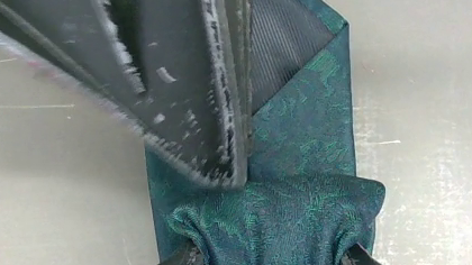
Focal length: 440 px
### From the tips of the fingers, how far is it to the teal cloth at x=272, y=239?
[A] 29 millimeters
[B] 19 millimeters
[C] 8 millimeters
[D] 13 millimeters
A

